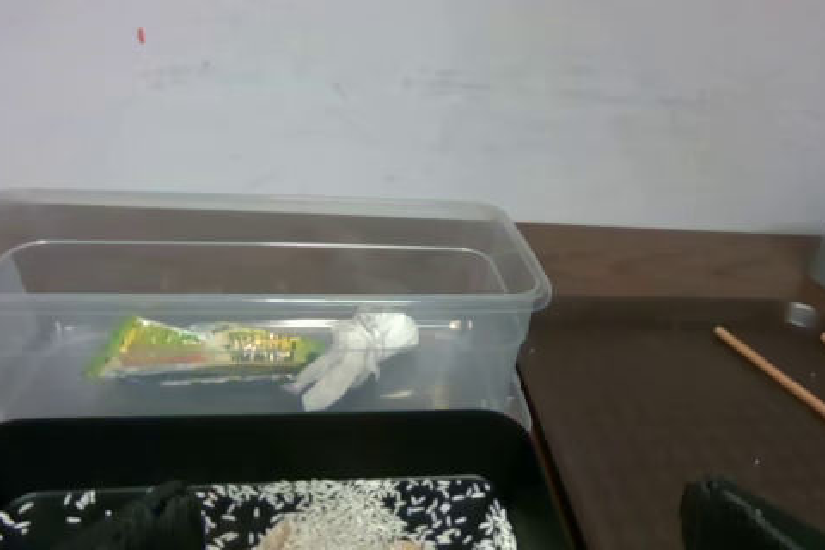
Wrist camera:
[request] Is the dark brown serving tray at (662, 413) right of the gripper or left of it?
[reply] Right, that's it.
[request] right of the claw: the black tray at (28, 456)? Reply YES or NO.
[reply] NO
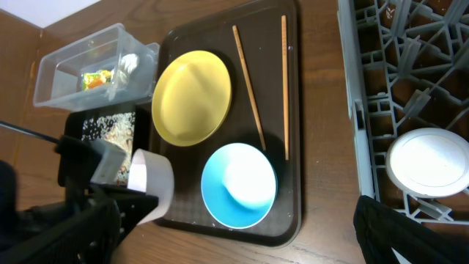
[request] Is the yellow plate at (193, 90) right of the gripper or left of it?
[reply] Left, that's it.
[request] right of the claw: the dark brown serving tray at (206, 35)? Reply YES or NO.
[reply] NO
